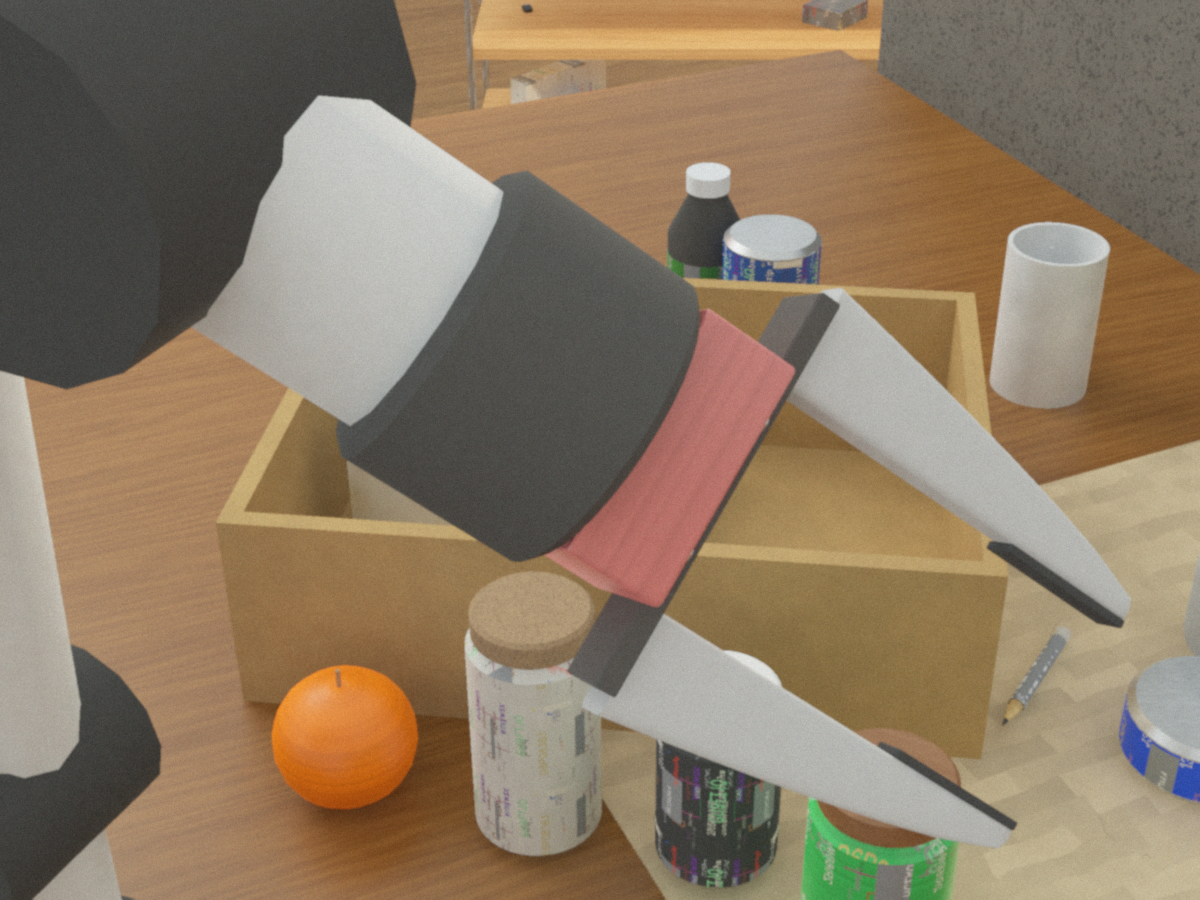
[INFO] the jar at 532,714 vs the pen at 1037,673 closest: The jar
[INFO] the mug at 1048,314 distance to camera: 116.7 centimeters
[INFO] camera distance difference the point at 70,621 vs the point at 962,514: 59.1 centimeters
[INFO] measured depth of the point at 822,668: 88.9 centimeters
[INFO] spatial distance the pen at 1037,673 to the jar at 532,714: 31.4 centimeters
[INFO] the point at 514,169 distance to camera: 155.9 centimeters
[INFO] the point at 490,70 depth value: 395.7 centimeters
